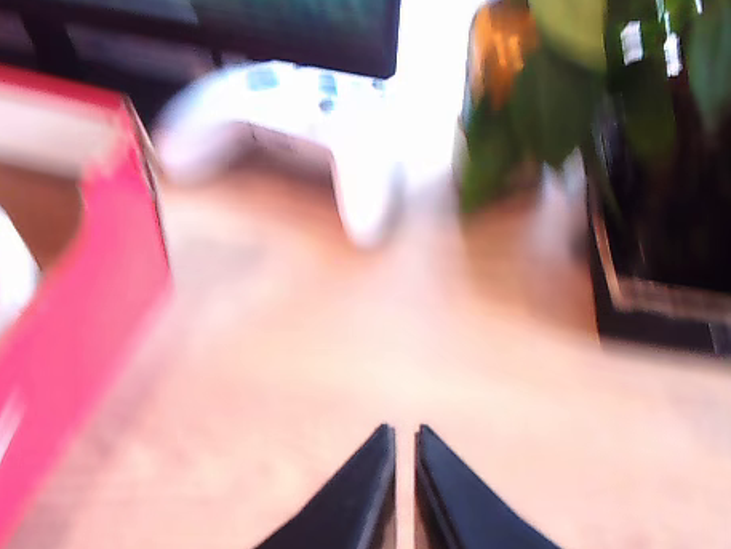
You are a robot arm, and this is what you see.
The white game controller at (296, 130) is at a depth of 42.8 cm.
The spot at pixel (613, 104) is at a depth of 33.9 cm.
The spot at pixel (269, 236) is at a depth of 43.1 cm.
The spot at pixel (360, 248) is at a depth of 42.4 cm.
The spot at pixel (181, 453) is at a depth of 32.4 cm.
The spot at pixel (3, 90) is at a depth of 32.4 cm.
